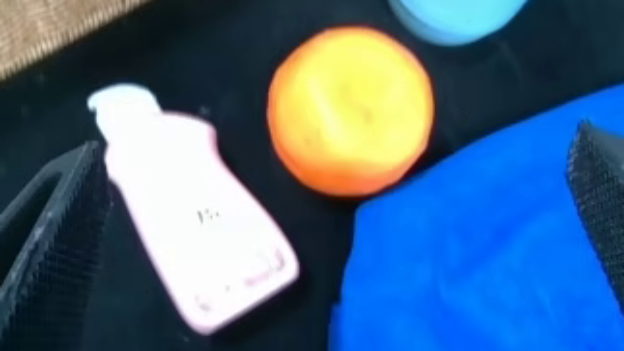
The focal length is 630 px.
Planning a pinch grasp on the pink bottle: how wide is it, in cm?
4.4 centimetres

What is the maximum extent of the pink bottle, in cm?
11.5 centimetres

